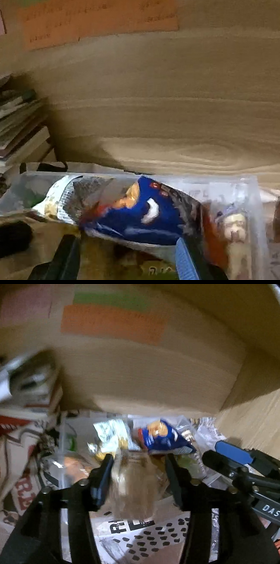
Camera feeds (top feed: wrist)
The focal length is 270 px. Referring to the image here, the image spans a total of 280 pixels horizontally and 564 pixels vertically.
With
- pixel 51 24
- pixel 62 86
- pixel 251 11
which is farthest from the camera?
pixel 62 86

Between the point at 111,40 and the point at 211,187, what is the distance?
0.212 metres

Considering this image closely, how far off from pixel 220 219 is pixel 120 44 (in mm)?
209

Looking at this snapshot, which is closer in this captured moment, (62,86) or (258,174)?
(258,174)

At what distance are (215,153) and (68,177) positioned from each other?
176mm

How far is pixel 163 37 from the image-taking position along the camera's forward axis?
0.266m

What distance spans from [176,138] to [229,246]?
0.562ft

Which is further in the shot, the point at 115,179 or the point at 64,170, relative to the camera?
the point at 64,170

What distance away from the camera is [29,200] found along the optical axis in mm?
278

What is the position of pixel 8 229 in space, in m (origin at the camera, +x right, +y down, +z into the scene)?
(-0.074, 0.048, 0.131)

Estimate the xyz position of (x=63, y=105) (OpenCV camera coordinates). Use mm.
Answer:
(-103, -49, 351)

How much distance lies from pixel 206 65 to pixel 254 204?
0.148m

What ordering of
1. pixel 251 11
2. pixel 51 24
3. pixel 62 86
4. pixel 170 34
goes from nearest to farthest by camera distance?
pixel 251 11 → pixel 170 34 → pixel 51 24 → pixel 62 86

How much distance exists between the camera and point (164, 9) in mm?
251

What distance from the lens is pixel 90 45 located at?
0.297m

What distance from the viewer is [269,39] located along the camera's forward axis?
22.8 cm

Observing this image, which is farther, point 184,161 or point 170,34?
point 184,161

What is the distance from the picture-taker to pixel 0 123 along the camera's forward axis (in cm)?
28.5

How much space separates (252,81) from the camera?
0.257 m

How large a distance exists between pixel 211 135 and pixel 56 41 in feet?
0.714

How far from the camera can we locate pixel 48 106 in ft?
1.183

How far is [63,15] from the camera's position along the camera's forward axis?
0.286 meters

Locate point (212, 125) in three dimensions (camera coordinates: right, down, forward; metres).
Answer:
(0.082, -0.018, 0.297)
